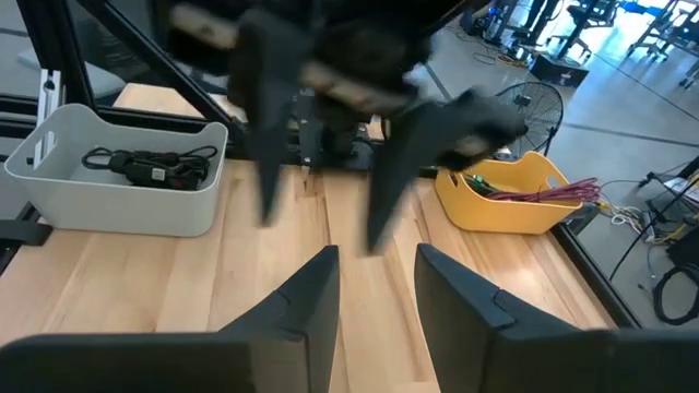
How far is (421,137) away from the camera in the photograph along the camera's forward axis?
167 mm

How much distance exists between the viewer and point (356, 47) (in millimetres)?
165

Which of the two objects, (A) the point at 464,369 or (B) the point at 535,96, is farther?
(B) the point at 535,96

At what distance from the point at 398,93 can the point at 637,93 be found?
5460 mm

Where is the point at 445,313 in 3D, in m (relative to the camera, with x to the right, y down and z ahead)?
(0.023, 0.027, 0.081)

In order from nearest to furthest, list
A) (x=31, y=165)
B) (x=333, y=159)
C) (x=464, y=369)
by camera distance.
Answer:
(x=464, y=369) < (x=31, y=165) < (x=333, y=159)

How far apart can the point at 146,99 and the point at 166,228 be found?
304 mm

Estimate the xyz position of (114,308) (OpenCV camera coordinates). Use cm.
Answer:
(-22.4, 10.7, 33.9)

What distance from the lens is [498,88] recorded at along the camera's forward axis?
132.69 inches

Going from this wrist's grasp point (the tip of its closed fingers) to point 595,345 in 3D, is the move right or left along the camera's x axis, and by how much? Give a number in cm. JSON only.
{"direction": "right", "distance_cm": 1.8}

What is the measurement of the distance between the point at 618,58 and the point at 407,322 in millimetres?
6051

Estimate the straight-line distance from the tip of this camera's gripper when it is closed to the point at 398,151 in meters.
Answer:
0.067

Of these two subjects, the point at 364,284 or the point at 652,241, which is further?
the point at 652,241

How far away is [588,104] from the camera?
360.3 centimetres

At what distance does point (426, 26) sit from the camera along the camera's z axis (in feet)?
0.540

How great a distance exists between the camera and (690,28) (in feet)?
13.904

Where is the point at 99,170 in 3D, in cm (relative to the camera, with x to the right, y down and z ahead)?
(-31.6, -3.5, 44.9)

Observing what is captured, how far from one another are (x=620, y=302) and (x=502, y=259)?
0.165 meters

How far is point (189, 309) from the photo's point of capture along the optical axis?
35.6 cm

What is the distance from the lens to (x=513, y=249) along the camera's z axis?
1.749 ft

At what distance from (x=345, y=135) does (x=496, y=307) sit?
0.493 m

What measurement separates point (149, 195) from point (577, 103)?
421.1 cm

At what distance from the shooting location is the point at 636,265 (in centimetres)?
191.3

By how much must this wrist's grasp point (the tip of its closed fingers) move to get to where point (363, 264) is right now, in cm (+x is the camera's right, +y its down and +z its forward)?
(1.1, 6.5, 33.8)

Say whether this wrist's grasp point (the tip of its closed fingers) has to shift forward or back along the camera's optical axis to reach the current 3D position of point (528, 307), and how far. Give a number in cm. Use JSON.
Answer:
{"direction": "back", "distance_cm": 4.2}

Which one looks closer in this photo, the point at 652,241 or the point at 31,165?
the point at 31,165

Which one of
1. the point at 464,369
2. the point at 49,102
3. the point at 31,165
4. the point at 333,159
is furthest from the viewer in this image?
the point at 333,159
